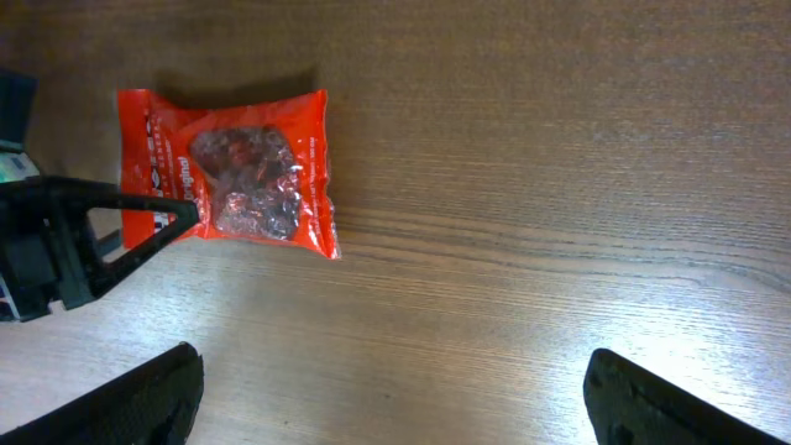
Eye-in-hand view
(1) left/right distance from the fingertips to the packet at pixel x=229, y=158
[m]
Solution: Left 0.110 meters.
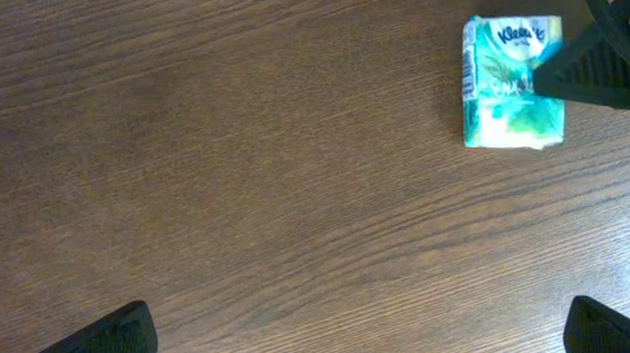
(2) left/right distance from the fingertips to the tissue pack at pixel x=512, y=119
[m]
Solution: Right 0.087 meters.
